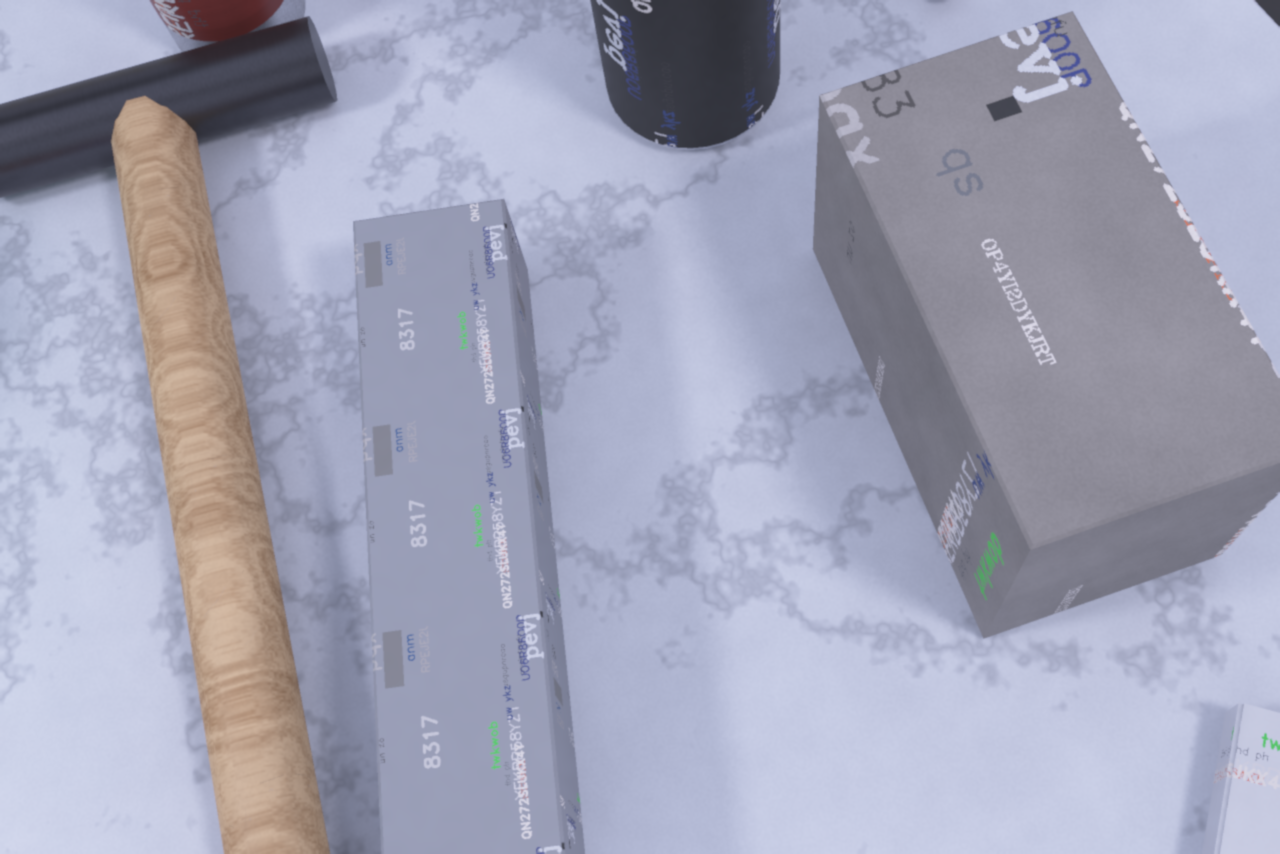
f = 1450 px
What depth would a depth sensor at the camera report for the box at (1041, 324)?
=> roughly 0.321 metres
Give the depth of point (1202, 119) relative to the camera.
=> roughly 0.426 metres
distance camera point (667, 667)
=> roughly 0.378 metres
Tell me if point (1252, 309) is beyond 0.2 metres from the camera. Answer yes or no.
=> yes
